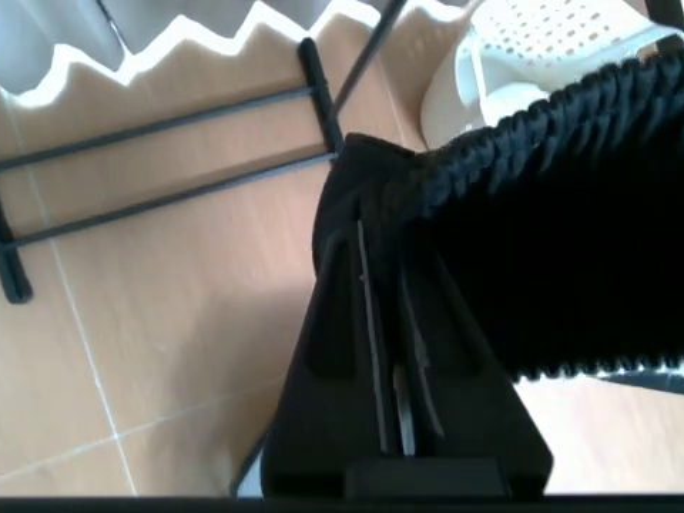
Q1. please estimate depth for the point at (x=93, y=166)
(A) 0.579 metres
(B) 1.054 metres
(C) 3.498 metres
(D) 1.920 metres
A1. B

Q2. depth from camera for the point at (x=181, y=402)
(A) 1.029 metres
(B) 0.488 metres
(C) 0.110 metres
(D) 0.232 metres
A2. A

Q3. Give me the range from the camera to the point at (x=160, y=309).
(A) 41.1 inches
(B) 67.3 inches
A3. A

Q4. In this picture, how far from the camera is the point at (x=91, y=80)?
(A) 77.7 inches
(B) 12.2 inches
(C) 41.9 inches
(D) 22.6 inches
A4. C

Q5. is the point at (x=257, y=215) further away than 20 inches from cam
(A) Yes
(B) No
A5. A

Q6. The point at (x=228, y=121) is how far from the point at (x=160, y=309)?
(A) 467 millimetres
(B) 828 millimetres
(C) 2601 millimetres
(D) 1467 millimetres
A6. A

